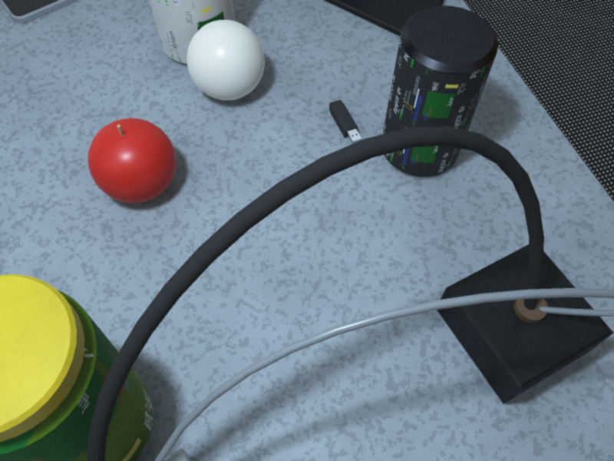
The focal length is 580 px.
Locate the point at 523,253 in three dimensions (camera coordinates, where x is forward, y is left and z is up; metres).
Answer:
(0.399, -0.149, -0.016)

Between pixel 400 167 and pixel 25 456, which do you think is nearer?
pixel 25 456

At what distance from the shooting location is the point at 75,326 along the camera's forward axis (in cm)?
25.8

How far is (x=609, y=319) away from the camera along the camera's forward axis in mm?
416

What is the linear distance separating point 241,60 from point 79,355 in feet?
0.964

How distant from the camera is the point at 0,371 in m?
0.245

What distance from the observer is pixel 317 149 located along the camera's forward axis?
0.493 meters

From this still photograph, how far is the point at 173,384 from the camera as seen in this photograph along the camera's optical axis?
38.9 centimetres

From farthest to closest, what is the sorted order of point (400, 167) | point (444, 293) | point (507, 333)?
1. point (400, 167)
2. point (444, 293)
3. point (507, 333)

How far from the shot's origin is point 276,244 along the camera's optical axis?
445 mm

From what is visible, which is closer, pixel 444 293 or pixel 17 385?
pixel 17 385

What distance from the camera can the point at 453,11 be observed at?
40.2cm

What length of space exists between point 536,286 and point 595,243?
0.422 feet

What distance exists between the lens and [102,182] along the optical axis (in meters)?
0.426

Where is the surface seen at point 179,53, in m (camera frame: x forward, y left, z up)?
(0.528, 0.117, 0.162)

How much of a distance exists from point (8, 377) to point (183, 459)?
0.427 ft

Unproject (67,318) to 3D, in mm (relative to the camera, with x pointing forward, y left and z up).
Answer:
(258, 107, -39)

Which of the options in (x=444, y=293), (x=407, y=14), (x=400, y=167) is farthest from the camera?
(x=407, y=14)

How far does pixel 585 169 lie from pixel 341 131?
0.208 m

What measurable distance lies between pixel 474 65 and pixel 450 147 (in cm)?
8.2

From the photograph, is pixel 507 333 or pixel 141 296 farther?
pixel 141 296

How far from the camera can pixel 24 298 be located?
263 mm

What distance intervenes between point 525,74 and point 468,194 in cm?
136.0
